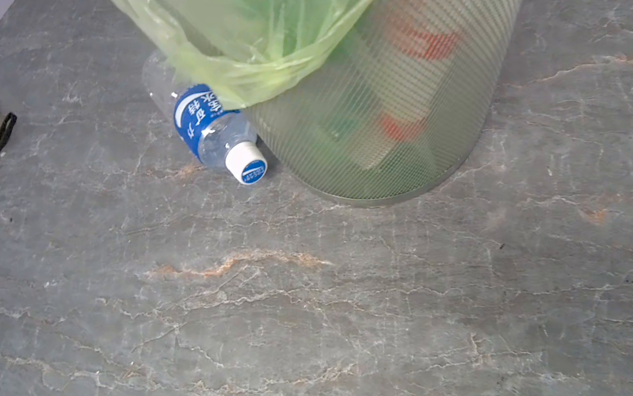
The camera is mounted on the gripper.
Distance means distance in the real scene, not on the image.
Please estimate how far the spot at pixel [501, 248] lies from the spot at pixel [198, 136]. 27.2 centimeters
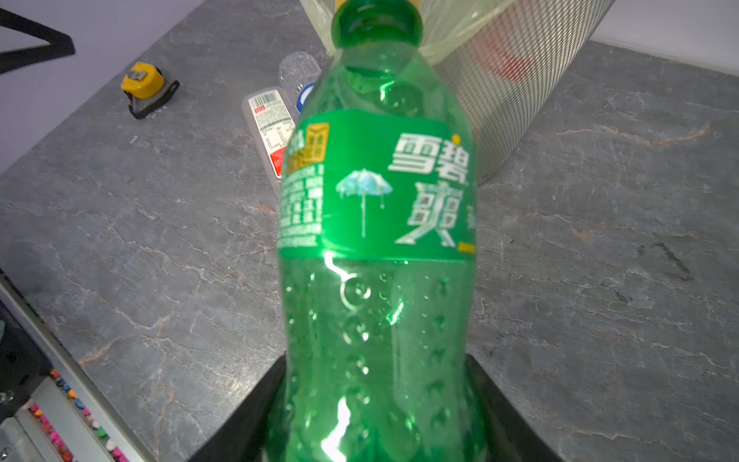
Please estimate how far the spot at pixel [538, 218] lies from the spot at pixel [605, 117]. 17.7 centimeters
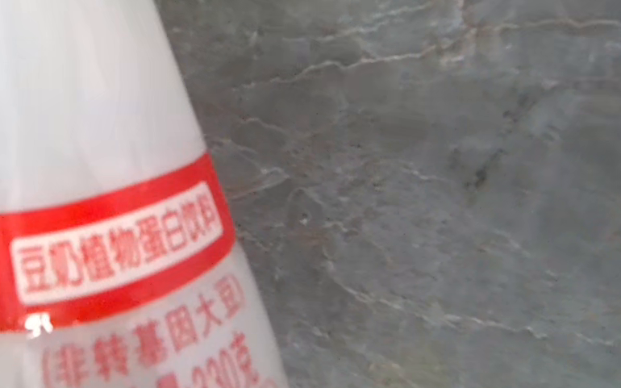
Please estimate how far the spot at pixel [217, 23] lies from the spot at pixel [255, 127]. 2.5 centimeters
